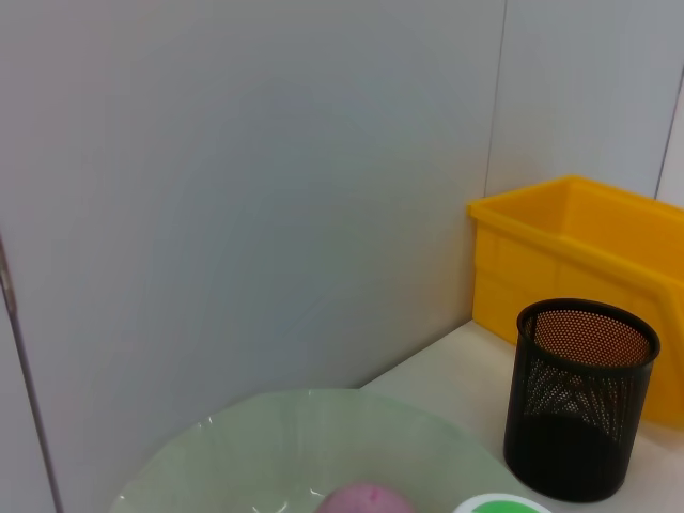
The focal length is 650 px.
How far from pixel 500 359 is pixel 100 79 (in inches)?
15.64

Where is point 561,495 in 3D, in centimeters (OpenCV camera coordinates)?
(14.4, 15.0, 41.6)

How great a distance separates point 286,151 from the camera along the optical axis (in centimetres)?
40.1

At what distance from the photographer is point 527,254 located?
0.528m

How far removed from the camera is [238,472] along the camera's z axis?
0.398 meters

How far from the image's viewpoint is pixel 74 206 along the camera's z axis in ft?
1.041

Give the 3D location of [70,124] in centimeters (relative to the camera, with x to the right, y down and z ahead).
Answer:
(-12.2, -6.2, 30.3)

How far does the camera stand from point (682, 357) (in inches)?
17.15

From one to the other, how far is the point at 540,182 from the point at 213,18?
1.324 ft

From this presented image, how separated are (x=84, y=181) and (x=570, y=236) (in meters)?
0.474

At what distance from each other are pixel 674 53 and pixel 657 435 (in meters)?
0.502

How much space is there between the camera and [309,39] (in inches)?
15.16

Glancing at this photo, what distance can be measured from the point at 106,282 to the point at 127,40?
0.401 feet

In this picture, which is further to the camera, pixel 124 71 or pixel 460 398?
pixel 460 398

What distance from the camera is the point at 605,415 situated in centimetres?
38.9

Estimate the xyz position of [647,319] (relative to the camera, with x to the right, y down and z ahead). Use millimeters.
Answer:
(215, 41, 452)

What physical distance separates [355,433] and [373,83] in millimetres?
229

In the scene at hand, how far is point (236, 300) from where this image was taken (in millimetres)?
411

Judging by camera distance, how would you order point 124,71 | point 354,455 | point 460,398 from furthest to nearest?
1. point 460,398
2. point 354,455
3. point 124,71

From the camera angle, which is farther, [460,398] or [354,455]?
[460,398]

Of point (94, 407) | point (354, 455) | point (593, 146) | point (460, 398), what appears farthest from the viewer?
point (593, 146)

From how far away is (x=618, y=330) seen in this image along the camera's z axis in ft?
1.418

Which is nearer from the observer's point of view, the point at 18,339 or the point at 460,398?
the point at 18,339
